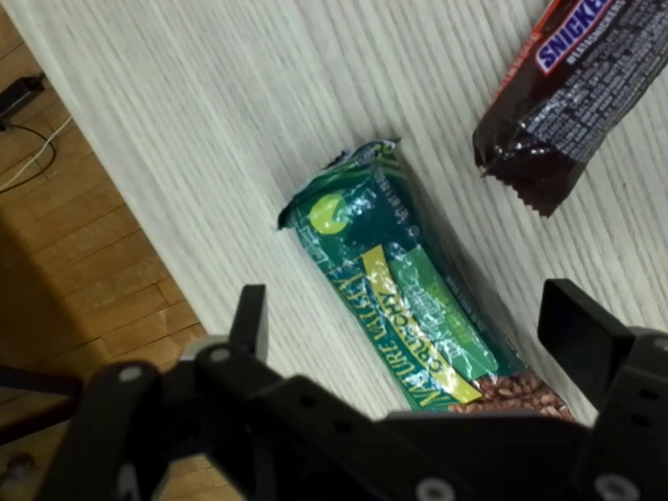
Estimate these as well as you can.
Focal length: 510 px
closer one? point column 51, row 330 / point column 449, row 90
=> It's point column 449, row 90.
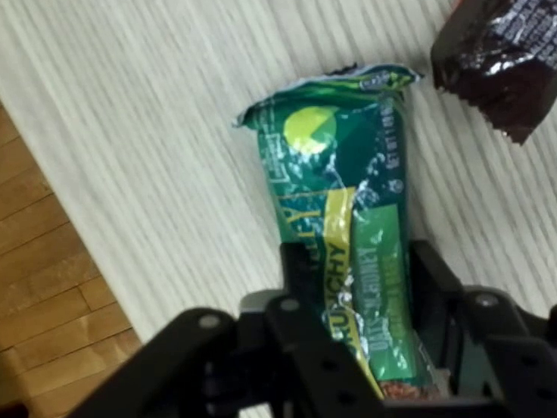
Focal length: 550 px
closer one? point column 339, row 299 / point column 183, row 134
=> It's point column 339, row 299.
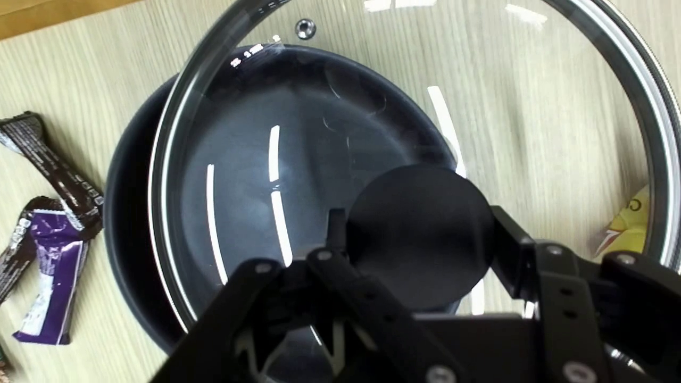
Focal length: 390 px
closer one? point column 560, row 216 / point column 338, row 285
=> It's point column 338, row 285.
